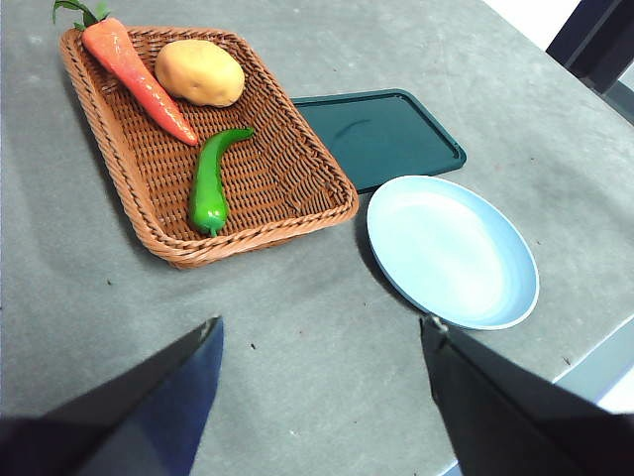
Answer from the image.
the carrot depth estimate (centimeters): 42
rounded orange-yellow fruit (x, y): (199, 72)
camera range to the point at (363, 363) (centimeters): 38
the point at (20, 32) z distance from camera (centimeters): 50
